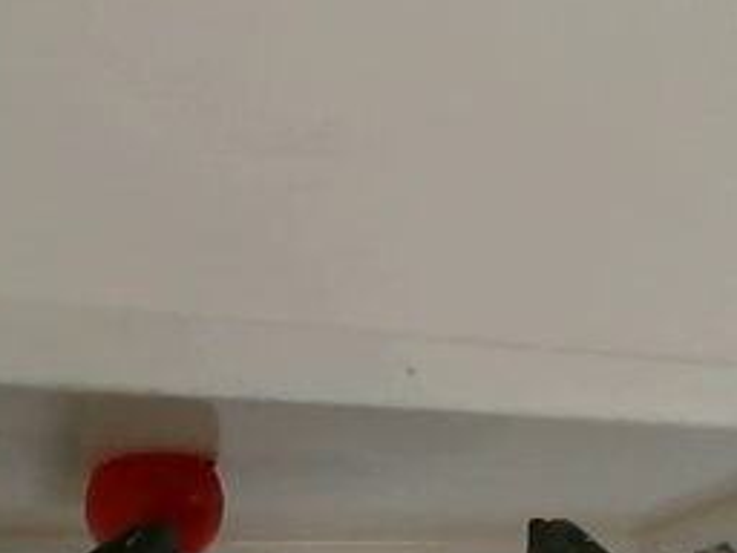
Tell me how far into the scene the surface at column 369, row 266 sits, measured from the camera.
Around 137 mm

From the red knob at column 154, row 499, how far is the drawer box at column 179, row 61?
Around 54 mm

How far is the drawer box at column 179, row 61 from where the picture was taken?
Around 139 mm

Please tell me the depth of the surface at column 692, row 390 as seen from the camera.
Around 150 mm

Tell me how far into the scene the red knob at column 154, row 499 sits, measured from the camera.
Around 142 mm

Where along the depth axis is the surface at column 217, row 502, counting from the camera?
Around 149 mm

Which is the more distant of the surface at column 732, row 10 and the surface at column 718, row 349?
The surface at column 732, row 10

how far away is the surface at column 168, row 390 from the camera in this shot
Around 120 mm

